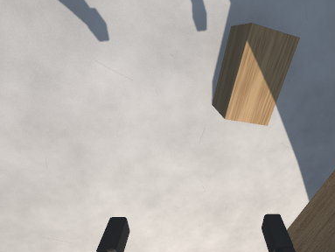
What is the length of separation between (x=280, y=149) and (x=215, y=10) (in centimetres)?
17.0

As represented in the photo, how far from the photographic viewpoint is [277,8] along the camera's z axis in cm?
19.0

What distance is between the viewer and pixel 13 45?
0.644ft

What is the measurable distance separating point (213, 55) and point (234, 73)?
0.042 meters

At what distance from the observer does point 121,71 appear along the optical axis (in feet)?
0.673

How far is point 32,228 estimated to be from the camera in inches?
10.33

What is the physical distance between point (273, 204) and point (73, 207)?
10.18 inches

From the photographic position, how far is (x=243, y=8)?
189mm

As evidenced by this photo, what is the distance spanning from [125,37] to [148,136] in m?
0.094

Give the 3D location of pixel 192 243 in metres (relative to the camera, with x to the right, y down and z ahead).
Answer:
(0.039, 0.173, 0.292)

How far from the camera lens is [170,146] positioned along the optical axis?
0.234 meters

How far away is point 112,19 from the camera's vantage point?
0.626 ft

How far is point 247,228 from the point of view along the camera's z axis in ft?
0.947

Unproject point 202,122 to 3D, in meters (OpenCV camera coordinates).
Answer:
(0.040, -0.002, 0.226)
